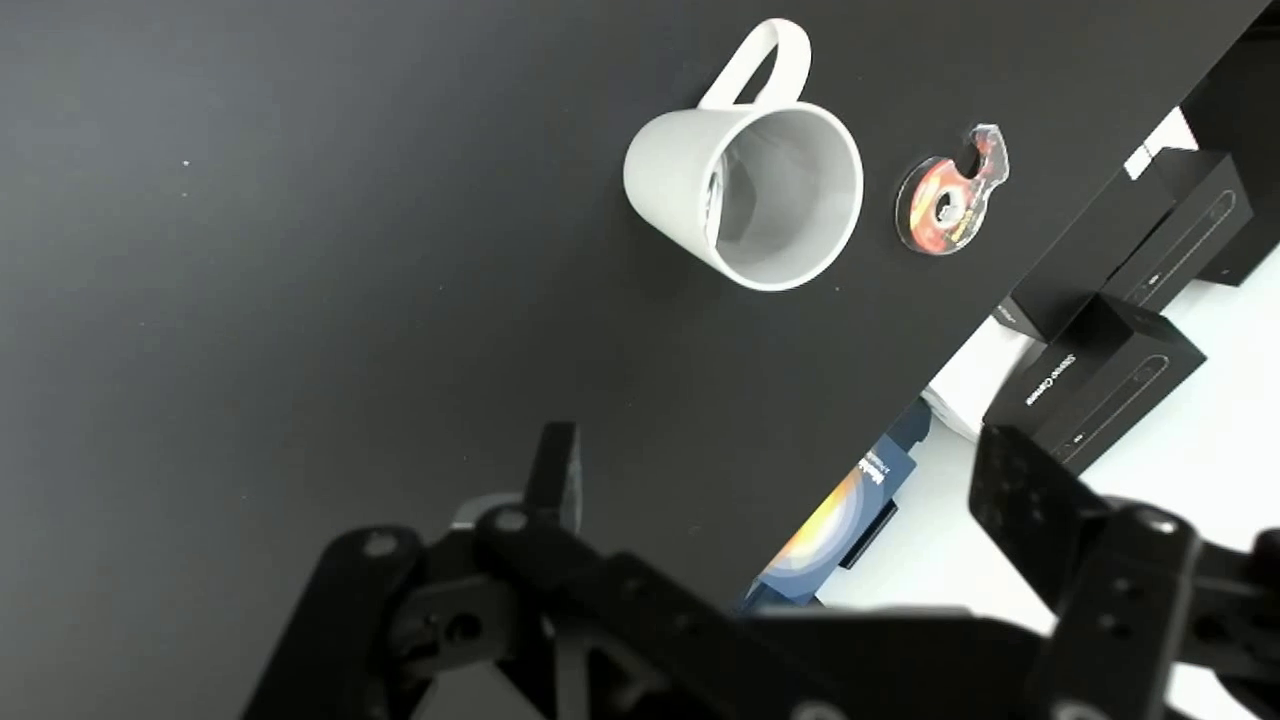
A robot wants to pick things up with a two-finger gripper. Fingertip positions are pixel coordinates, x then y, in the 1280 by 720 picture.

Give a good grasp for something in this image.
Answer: [[718, 283], [722, 93]]

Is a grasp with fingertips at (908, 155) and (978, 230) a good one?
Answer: Yes

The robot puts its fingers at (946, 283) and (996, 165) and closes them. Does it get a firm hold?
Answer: No

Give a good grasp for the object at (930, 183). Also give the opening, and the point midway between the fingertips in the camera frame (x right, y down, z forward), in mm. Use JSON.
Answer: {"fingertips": [[936, 138], [958, 254]], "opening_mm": 89, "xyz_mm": [214, -116, 518]}

